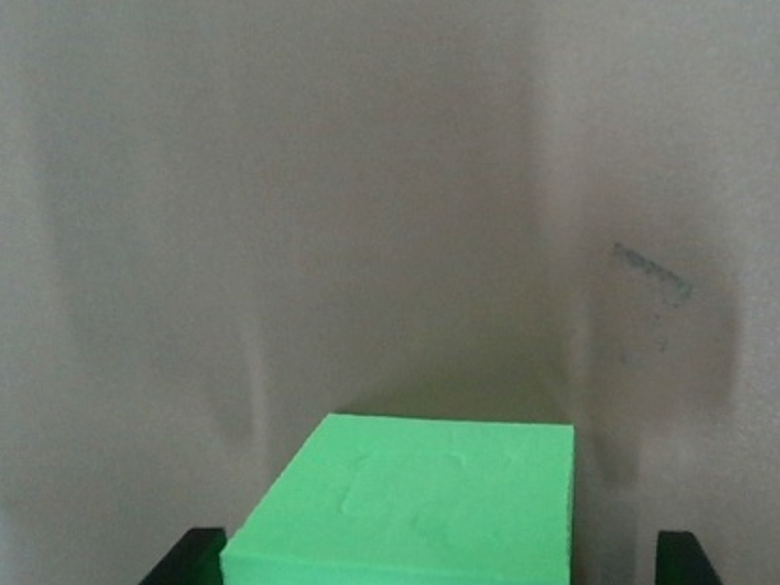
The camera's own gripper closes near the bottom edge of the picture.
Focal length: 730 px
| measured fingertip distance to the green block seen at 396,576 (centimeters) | 4.9 |
